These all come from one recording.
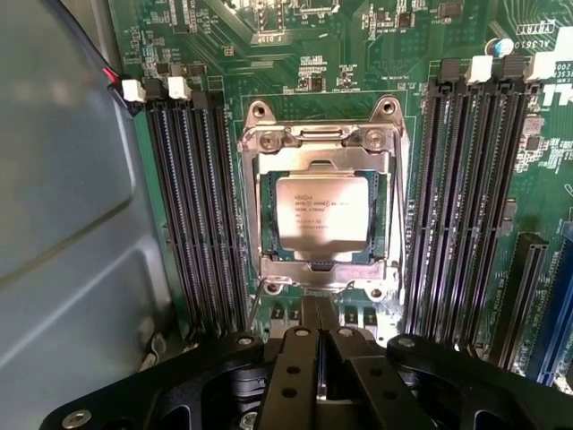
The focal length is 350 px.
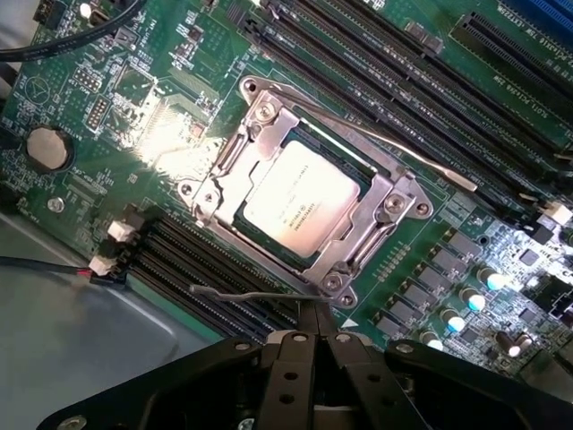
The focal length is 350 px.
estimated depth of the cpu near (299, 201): 6.1 inches
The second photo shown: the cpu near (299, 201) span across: 1.5 inches
